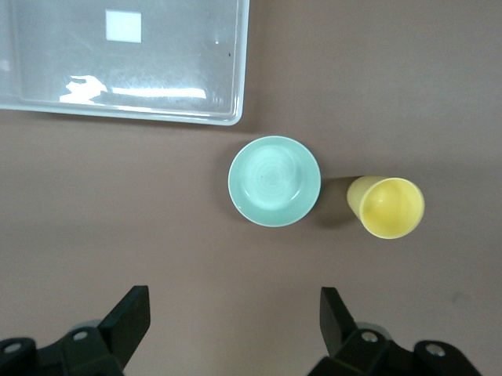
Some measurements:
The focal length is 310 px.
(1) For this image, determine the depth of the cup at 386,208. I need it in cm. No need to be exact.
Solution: 42 cm.
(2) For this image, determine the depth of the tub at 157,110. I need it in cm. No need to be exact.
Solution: 42 cm.
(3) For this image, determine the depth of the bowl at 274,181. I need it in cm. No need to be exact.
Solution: 44 cm.
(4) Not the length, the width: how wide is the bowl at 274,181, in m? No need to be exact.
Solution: That'd be about 0.12 m.
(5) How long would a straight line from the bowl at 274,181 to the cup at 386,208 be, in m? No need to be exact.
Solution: roughly 0.16 m
